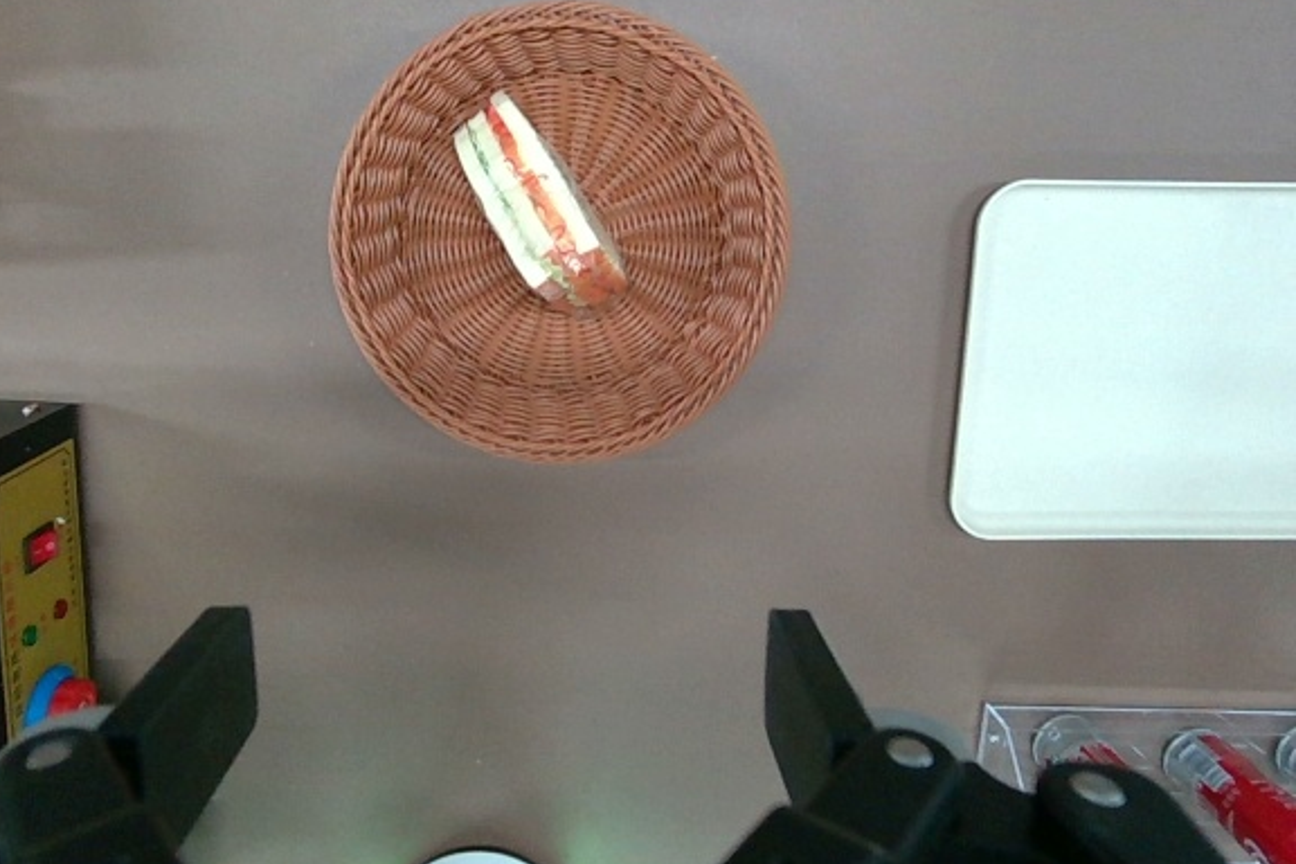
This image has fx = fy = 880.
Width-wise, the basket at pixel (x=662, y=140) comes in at 29.0 cm.
